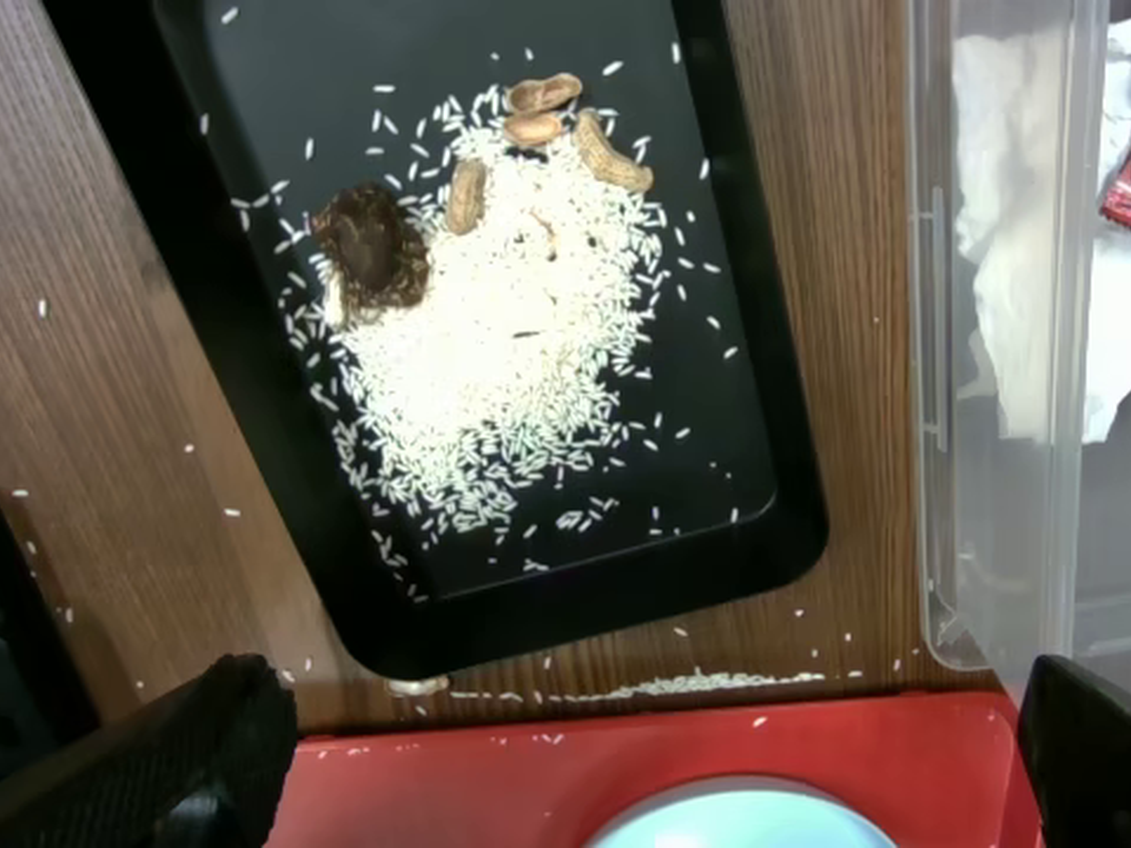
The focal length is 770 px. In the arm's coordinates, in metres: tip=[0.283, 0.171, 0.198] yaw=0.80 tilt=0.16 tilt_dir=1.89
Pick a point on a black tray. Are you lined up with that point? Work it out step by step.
Black tray: pixel (274, 71)
Going straight down, the gripper lands at: (612, 346)
Error right in the image ≈ -0.114 m
Error up in the image ≈ 0.096 m
Image right, in the arm's axes = (cos(yaw), sin(yaw)) = (cos(0.80), sin(0.80)) = (0.697, 0.717)
Image up, in the arm's axes = (-sin(yaw), cos(yaw)) = (-0.717, 0.697)
Move = error right × image right + error up × image up = -0.114 × (0.697, 0.717) + 0.096 × (-0.717, 0.697) = (-0.148, -0.015) m
New position = tip + move = (0.283, 0.171) + (-0.148, -0.015) = (0.135, 0.156) m
Distance to move = √((-0.148)² + (-0.015)²) = 0.149 m
Lined up (within 0.02 m)? 0.149 ≥ 0.02, so no
